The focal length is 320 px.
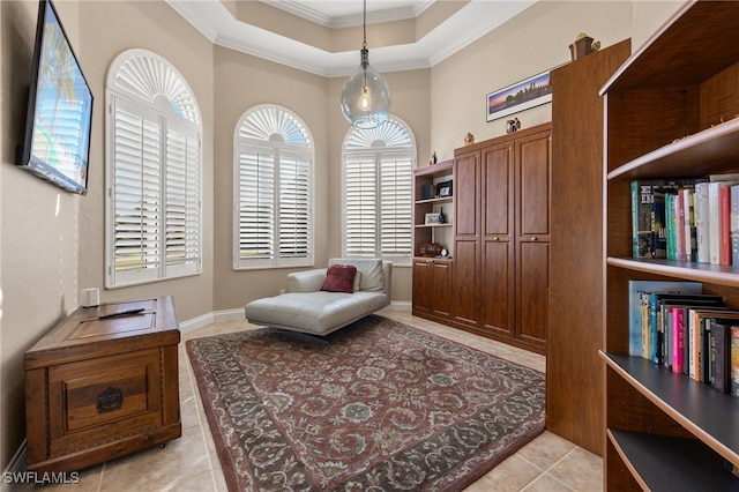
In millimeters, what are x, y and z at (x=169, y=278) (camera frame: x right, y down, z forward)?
(-2205, 362, 3541)

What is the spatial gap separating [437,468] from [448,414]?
1.67 feet

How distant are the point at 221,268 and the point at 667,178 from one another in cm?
441

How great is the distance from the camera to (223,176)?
169 inches

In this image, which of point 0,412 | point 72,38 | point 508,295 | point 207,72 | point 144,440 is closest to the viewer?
point 0,412

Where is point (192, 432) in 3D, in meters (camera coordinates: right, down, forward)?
(-1.03, 1.09, 1.88)

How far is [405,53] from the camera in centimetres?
464

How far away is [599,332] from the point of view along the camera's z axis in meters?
1.67

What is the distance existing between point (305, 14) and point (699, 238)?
4.92 m

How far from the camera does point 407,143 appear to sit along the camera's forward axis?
496cm

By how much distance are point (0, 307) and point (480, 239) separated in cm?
372

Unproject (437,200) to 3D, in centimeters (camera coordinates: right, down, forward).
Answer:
(92, -62, 438)

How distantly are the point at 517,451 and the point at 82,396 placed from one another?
86.1 inches

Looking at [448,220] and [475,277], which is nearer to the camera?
[475,277]

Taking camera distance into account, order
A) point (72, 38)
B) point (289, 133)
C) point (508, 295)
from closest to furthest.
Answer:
point (72, 38), point (508, 295), point (289, 133)

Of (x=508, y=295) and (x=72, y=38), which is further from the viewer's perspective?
(x=508, y=295)

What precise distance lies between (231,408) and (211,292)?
95.7 inches

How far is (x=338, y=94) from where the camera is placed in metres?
5.05

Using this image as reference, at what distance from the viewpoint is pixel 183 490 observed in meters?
1.44

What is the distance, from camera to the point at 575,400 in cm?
177

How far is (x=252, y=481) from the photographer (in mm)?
1477

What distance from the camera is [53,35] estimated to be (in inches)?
64.1
